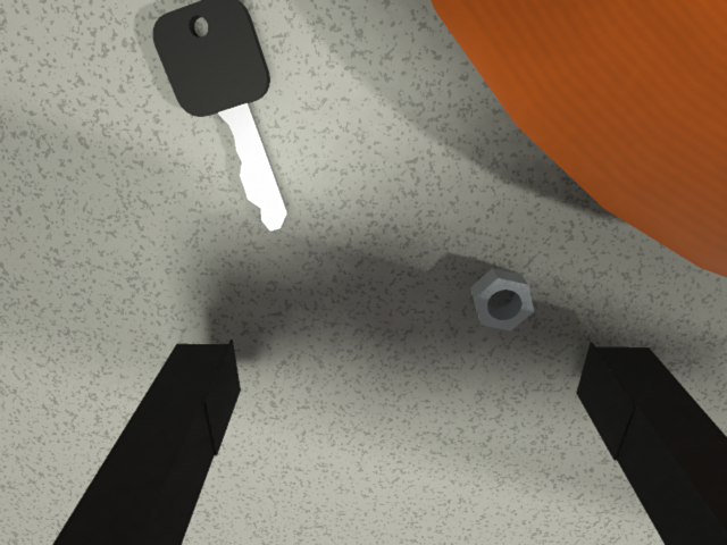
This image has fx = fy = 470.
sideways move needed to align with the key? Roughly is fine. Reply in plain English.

Seen from the wrist camera, the key is offset from the fingertips by 42 millimetres to the left.

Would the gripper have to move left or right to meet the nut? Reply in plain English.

In the photo, the nut is found to the right of the gripper.

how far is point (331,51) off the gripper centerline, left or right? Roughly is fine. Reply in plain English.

I need to move sideways to line up with point (331,51), and the move is 19 millimetres to the left.

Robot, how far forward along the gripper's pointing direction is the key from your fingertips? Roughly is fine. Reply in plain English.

Counting only the direction the gripper points, the key is ahead of the jaw tips by 13 millimetres.

